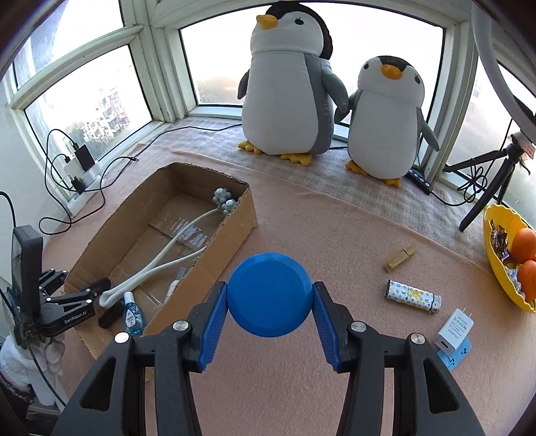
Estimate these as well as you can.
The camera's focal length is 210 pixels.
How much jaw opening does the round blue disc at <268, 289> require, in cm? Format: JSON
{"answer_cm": 4.7}
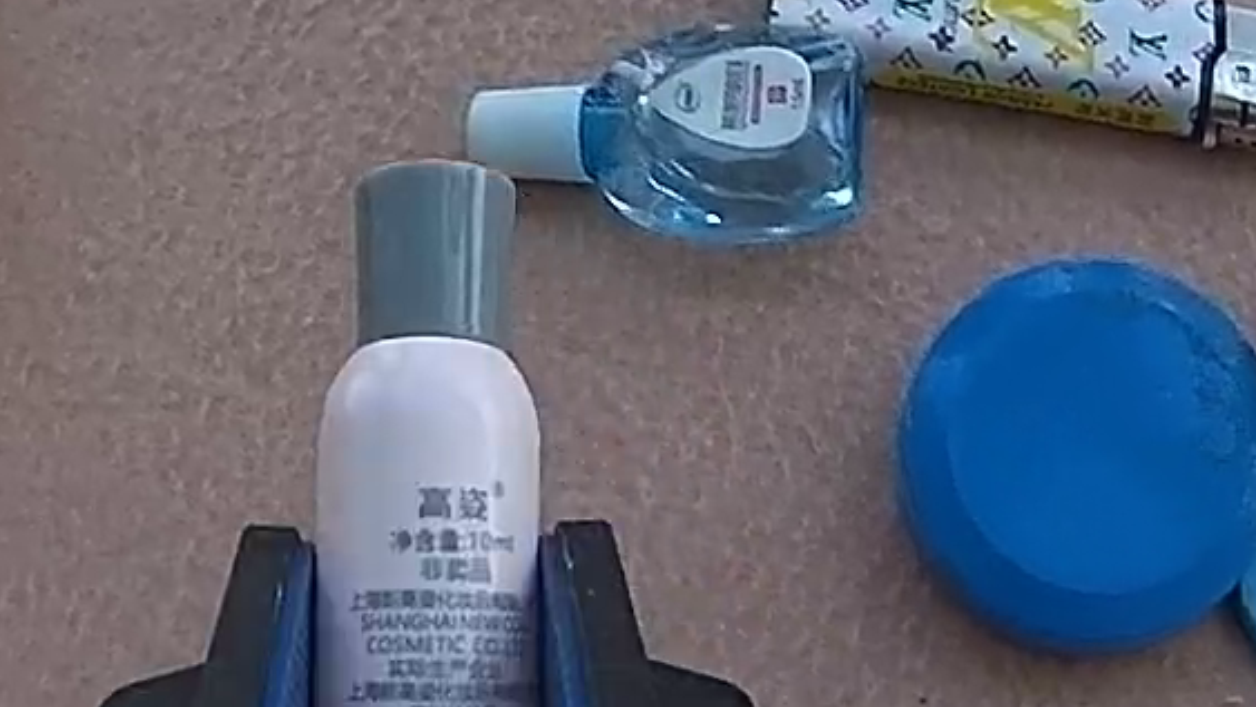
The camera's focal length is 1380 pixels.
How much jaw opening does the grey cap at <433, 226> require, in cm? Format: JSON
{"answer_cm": 1.4}
